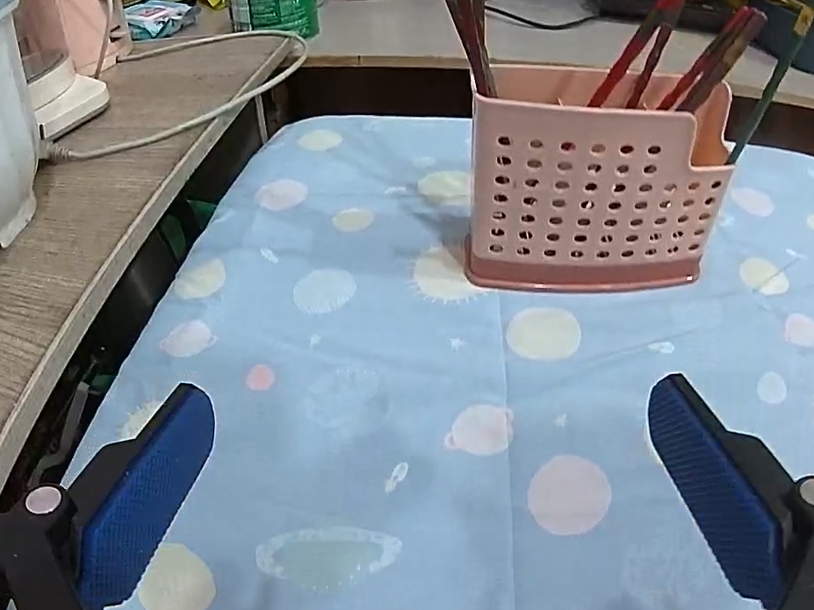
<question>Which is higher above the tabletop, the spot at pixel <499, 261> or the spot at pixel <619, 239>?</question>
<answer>spot at pixel <619, 239></answer>
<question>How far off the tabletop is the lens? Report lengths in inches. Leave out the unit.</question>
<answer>11.1</answer>
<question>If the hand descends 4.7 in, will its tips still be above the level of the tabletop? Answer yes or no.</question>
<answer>Yes</answer>
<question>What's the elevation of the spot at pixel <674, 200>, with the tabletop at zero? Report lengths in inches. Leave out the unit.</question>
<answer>3.1</answer>
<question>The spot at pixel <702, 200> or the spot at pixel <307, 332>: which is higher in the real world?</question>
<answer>spot at pixel <702, 200></answer>
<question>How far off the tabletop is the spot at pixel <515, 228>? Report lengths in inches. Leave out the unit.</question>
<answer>2.0</answer>
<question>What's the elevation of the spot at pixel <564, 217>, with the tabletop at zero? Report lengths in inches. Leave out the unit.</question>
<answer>2.5</answer>
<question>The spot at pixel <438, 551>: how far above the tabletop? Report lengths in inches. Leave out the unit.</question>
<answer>0.0</answer>
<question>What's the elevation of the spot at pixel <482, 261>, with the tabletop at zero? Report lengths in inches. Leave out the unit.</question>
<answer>0.7</answer>
